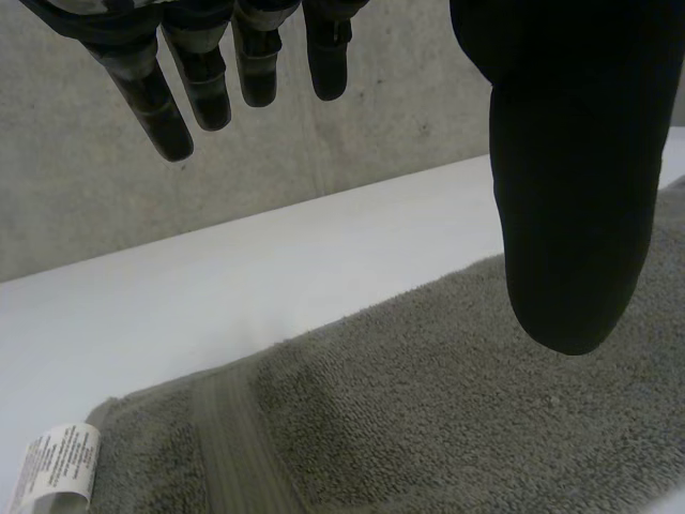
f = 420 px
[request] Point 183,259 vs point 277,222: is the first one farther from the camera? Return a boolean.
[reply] False
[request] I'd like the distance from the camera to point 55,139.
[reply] 0.571 m.
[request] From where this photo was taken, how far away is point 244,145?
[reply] 0.660 m.
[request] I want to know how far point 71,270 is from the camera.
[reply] 0.596 m.
